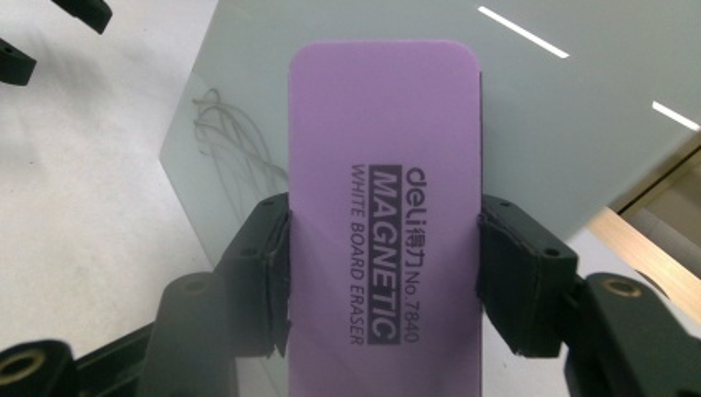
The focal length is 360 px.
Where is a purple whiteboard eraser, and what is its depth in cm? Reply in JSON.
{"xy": [386, 146], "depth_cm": 8.6}
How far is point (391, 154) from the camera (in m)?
0.086
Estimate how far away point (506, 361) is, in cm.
21.8
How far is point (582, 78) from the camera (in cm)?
10.1
